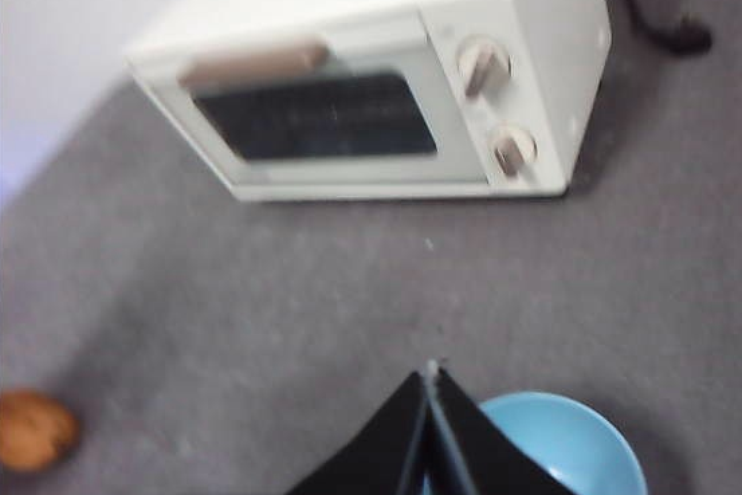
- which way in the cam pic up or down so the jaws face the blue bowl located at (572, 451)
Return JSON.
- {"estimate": "down"}
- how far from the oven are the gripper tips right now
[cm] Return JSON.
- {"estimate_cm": 35.1}
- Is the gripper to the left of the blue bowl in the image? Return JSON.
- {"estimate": true}
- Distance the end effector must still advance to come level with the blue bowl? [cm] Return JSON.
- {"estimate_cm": 17.8}
